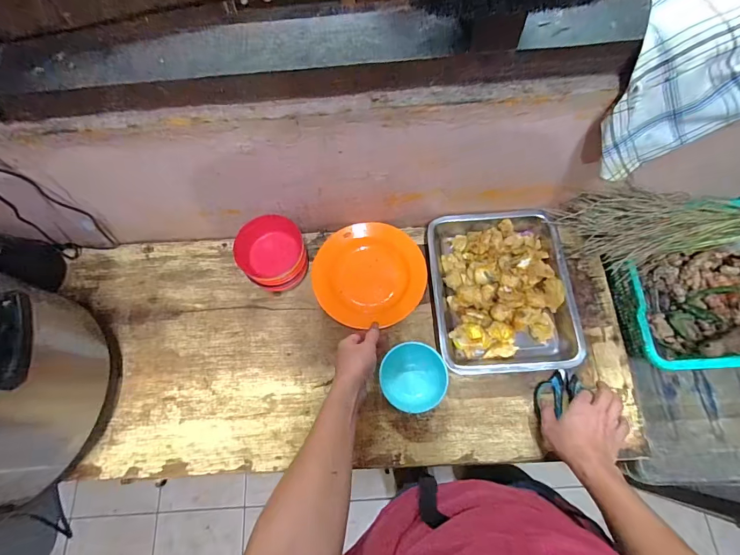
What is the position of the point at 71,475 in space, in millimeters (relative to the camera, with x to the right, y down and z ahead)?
(-492, 327, 626)

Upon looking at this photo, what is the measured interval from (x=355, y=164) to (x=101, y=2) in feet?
1.265

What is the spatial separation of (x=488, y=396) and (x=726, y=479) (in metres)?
0.435

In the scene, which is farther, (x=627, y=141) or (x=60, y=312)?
(x=60, y=312)

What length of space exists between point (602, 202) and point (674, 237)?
0.447 ft

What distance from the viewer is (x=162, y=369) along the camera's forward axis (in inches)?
27.78

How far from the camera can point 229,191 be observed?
0.662 metres

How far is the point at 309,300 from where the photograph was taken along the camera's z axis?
2.405 feet

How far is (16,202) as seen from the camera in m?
0.660

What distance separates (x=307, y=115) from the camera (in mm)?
488

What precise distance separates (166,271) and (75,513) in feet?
3.691

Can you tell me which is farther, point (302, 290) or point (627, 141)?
point (302, 290)

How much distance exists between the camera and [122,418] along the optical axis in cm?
67.6

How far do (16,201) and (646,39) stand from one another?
38.03 inches

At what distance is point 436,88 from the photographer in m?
0.491

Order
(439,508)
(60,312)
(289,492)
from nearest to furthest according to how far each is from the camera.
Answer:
1. (289,492)
2. (439,508)
3. (60,312)

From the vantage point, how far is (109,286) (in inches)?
30.45

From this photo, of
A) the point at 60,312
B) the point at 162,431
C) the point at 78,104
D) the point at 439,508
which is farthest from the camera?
the point at 162,431

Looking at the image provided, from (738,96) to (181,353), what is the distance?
915 mm

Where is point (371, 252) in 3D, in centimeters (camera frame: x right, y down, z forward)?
(0.3, -5.1, 75.7)

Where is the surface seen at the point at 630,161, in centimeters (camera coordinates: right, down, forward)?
(36.1, -16.1, 52.6)

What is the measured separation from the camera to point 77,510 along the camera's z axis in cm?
129.0
